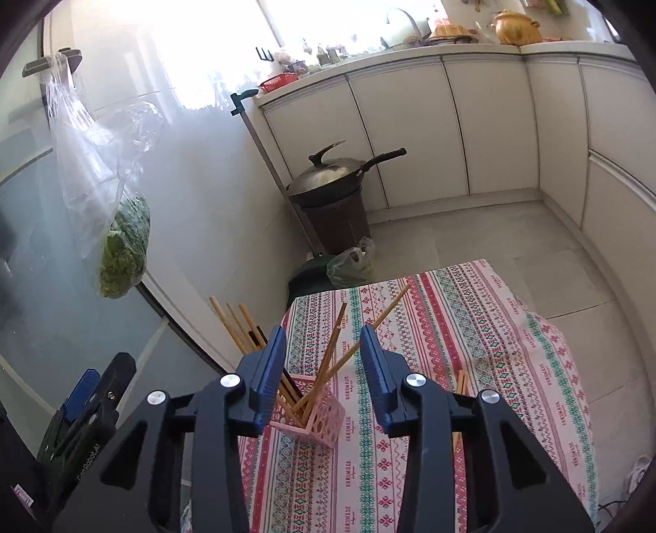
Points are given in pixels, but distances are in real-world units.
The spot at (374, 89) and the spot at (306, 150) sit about 41 cm from each other.
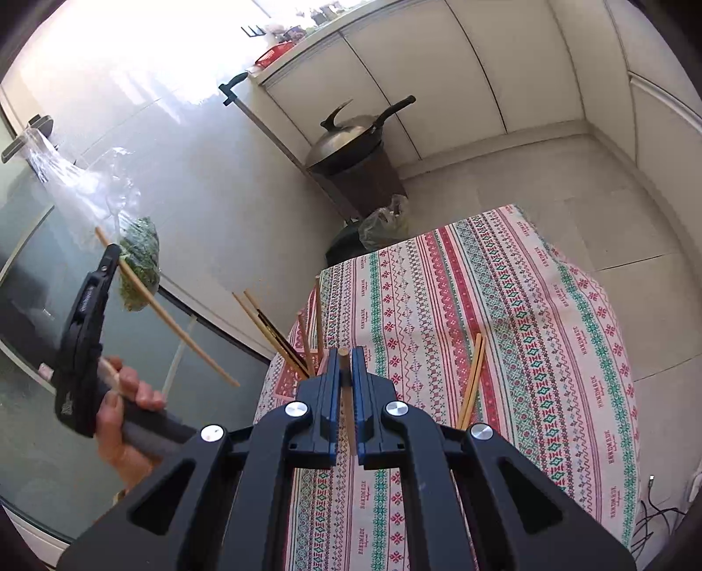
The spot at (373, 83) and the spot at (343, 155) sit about 37 cm from each other.
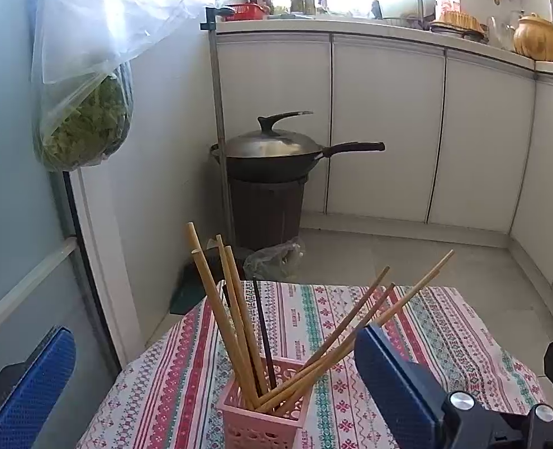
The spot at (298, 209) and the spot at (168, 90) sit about 52 cm from each other.
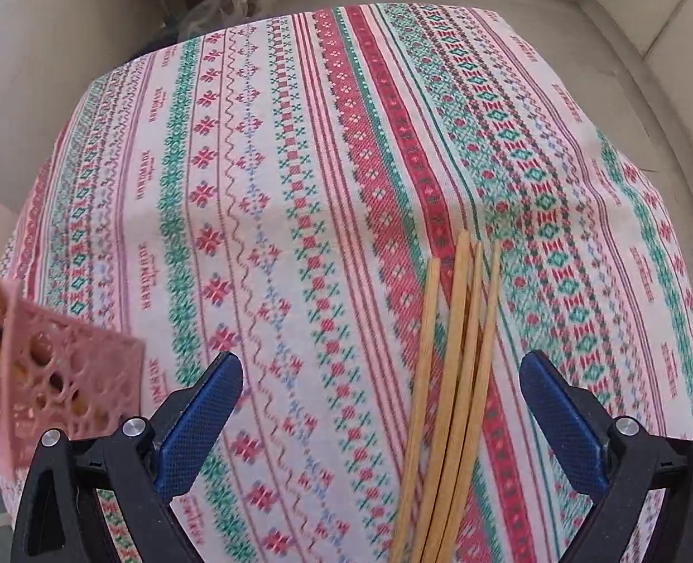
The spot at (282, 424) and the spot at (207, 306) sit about 7 cm from each other.
